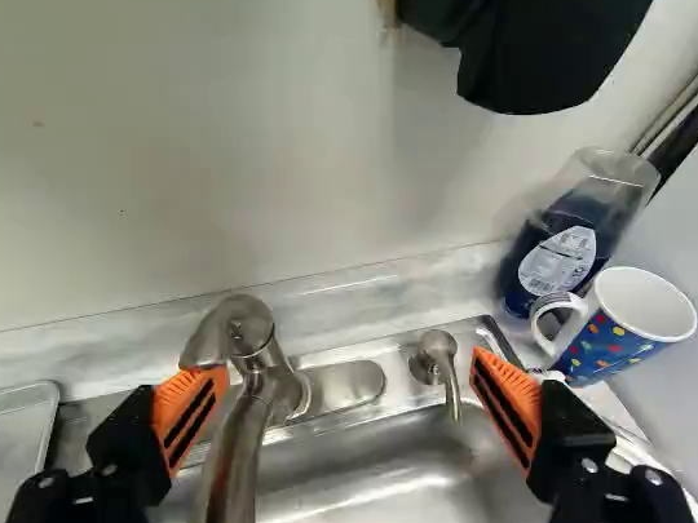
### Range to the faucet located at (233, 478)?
154 mm.

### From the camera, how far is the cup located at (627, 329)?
272 mm.

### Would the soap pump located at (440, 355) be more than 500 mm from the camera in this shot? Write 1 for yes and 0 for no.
0

